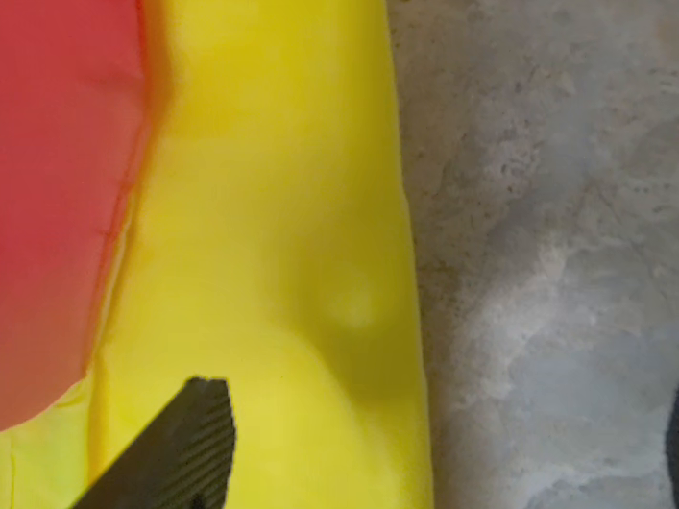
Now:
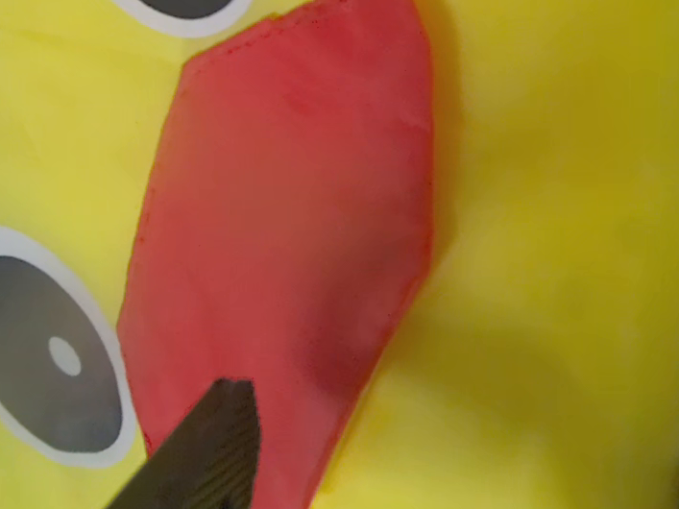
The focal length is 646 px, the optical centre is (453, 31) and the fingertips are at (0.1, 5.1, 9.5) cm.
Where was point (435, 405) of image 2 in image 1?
[191, 231]
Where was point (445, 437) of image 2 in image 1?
[206, 256]
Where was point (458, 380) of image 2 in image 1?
[207, 207]
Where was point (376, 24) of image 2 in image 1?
out of view
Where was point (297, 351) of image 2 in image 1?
[60, 222]
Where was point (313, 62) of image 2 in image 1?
out of view
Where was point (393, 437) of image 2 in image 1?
[158, 263]
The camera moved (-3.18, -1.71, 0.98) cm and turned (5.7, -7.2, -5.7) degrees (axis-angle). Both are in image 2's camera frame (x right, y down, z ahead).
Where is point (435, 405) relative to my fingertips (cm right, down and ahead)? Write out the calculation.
In image 1: (191, 231)
Lens distortion: small
With the camera's turn undone = (191, 231) rotated by (-5.7, 7.2, 5.7) degrees = (253, 270)
Disparity in x = 253 - 435 = -182 px
Pixels from centre = 253 - 453 = -200 px
Depth = (focal length * move right - pixels from centre * move ahead) / disparity = (646 * (-3.18) - (-200) * 0.98) / (-182) = (-2054.28 - (-196)) / (-182) = -1858.28 / (-182) = 10.2 cm
Right of the camera: about -0.3 cm
Down from the camera: about 5.5 cm
Offset = (right, down, depth) - fingertips = (-0.3, 5.5, 10.2) - (0.1, 5.1, 9.5) = (-0.4, 0.4, 0.7) cm
If I closed now, would that point be between the fingertips? yes
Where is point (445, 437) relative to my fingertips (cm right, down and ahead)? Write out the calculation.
In image 1: (206, 256)
Lens distortion: small
With the camera's turn undone = (206, 256) rotated by (-5.7, 7.2, 5.7) degrees = (264, 298)
Disparity in x = 264 - 445 = -181 px
Pixels from centre = 264 - 453 = -189 px
Depth = (focal length * move right - pixels from centre * move ahead) / disparity = (646 * (-3.18) - (-189) * 0.98) / (-181) = (-2054.28 - (-185.22)) / (-181) = -1869.06 / (-181) = 10.3 cm
Right of the camera: about -0.1 cm
Down from the camera: about 6.0 cm
Offset = (right, down, depth) - fingertips = (-0.1, 6.0, 10.3) - (0.1, 5.1, 9.5) = (-0.2, 0.9, 0.8) cm
If I closed now, would that point be between the fingertips? maybe
